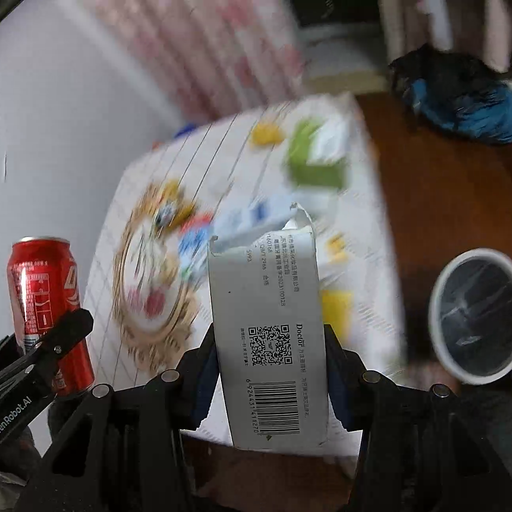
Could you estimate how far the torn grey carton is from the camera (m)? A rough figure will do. 0.10 m
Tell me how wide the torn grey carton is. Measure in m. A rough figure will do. 0.05 m
